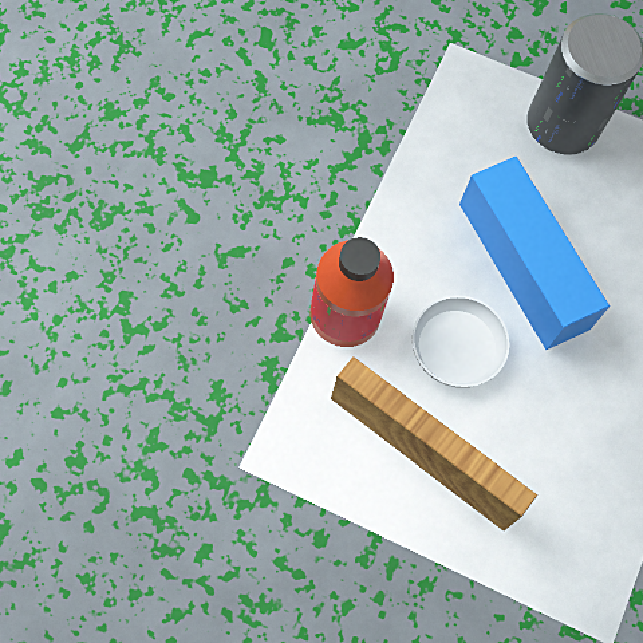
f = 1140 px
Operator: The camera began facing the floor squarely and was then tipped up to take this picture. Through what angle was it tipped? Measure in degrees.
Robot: 21
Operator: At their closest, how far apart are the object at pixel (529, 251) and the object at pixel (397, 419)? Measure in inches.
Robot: 5
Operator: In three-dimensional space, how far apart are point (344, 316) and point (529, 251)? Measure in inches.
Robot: 6
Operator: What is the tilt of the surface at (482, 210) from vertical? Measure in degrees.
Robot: 0
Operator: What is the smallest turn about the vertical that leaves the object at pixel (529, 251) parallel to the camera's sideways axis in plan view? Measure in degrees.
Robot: 63
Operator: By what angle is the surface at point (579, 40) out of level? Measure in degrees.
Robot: 0
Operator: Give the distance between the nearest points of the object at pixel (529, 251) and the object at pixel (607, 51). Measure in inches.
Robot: 2
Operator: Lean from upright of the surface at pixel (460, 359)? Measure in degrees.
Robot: 90
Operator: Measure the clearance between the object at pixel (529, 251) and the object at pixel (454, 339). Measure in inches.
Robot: 1
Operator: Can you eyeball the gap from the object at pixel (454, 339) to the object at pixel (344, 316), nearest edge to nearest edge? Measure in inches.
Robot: 1
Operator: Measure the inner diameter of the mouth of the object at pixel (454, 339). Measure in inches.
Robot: 3
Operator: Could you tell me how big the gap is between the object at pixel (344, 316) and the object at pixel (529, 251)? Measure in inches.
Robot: 4
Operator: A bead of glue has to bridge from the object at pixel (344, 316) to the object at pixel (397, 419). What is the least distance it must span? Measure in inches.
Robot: 1
